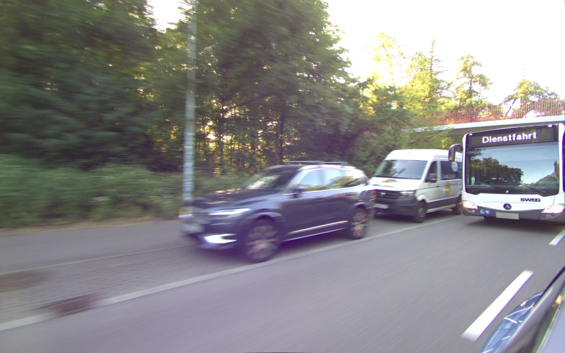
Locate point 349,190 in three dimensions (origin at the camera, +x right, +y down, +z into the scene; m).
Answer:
(1.67, 0.39, 6.92)

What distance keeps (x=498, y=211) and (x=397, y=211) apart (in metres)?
2.81

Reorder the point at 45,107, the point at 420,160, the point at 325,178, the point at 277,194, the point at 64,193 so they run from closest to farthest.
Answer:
the point at 277,194
the point at 325,178
the point at 64,193
the point at 45,107
the point at 420,160

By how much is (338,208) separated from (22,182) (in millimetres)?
7430

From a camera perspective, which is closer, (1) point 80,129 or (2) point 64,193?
(2) point 64,193

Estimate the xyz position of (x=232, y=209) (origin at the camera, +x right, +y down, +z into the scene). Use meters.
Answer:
(-0.80, 0.60, 5.00)

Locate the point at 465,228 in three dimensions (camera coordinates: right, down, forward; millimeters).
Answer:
(5458, 1546, 8517)

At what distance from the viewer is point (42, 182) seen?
694 cm

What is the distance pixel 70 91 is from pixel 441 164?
12.7 m

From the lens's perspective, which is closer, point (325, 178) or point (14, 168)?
point (325, 178)

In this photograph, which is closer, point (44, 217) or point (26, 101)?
point (44, 217)

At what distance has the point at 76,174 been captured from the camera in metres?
7.66

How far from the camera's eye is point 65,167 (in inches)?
311

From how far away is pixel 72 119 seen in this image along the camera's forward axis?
8.27 meters

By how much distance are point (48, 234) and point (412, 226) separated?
30.6 ft

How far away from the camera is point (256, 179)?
274 inches

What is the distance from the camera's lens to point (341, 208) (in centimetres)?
655

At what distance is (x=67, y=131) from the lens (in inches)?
306

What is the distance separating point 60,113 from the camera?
7.94 metres

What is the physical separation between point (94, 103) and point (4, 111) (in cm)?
192

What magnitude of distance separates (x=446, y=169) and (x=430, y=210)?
6.30 ft

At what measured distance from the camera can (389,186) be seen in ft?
32.3

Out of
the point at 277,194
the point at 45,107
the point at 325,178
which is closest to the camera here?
the point at 277,194
